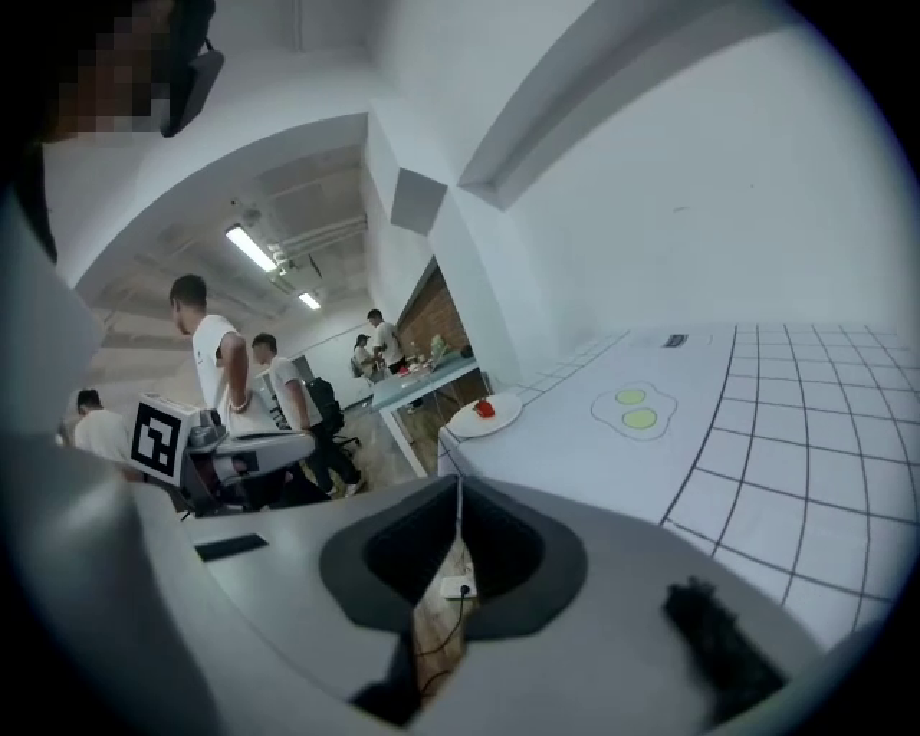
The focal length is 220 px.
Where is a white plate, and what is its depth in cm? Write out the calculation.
Location: (467, 426)
Opposite edges: (449, 429), (522, 403)
Apparent size = √((522 - 449)² + (429 - 403)²) = 77 px
Actual size ≈ 15.3 cm
Depth = focal length · actual size / apparent size = 220 · 15.3 / 77 = 43.7 cm
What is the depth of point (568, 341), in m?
0.806
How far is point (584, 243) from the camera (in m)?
0.563
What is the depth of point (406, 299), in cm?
230.8
